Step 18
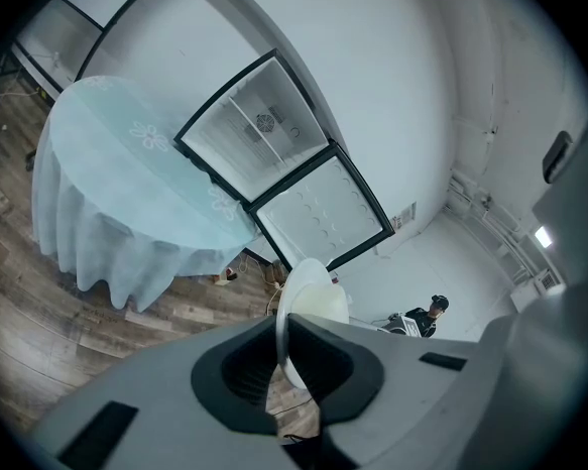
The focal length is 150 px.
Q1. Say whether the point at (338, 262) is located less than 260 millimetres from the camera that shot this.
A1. no

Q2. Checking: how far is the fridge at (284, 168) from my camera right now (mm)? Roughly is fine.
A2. It's roughly 600 millimetres from the lens.

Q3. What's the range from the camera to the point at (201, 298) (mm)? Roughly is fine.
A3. It's about 921 millimetres away.

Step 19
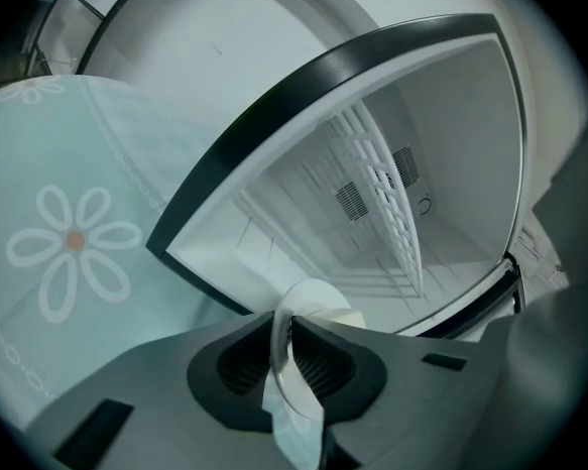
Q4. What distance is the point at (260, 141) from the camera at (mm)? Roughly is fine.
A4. That's 79 millimetres.

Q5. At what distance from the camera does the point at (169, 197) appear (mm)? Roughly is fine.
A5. Maybe 192 millimetres.

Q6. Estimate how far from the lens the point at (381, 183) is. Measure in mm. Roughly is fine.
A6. It's roughly 160 millimetres from the lens.

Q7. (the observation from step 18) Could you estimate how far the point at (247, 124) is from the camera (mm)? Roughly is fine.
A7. The depth is 567 millimetres.

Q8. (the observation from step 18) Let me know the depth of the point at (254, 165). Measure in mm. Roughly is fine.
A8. Roughly 704 millimetres from the viewpoint.

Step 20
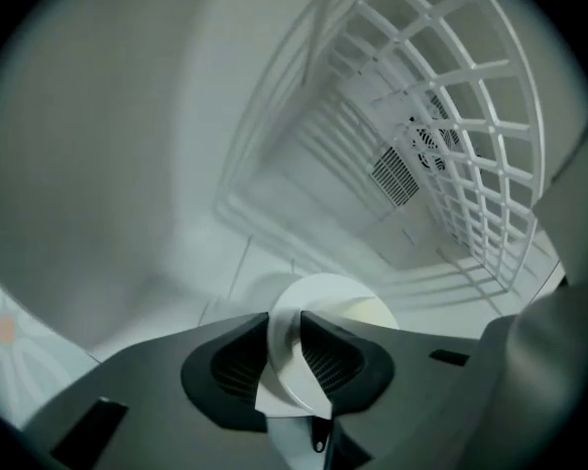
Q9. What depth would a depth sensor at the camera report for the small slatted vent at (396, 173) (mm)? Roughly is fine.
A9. About 181 millimetres from the camera.

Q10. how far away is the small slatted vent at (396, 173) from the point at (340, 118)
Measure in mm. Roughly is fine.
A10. Just about 106 millimetres.

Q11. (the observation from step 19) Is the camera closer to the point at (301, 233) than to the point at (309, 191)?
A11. no

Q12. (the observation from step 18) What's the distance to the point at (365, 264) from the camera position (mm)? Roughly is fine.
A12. It's roughly 2385 millimetres from the lens.

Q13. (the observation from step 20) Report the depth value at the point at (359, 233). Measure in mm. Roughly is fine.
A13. The camera is 227 millimetres from the point at (359, 233).

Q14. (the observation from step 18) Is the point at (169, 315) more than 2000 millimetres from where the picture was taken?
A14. no

